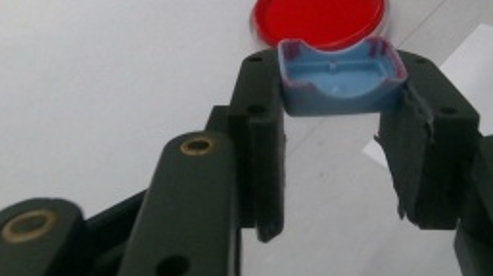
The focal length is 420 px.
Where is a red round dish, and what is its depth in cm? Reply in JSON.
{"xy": [323, 4], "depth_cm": 24.0}
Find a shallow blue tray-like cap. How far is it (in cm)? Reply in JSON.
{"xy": [336, 91], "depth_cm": 8.0}
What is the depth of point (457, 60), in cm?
21.5
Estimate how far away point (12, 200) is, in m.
0.21
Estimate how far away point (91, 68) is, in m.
0.26
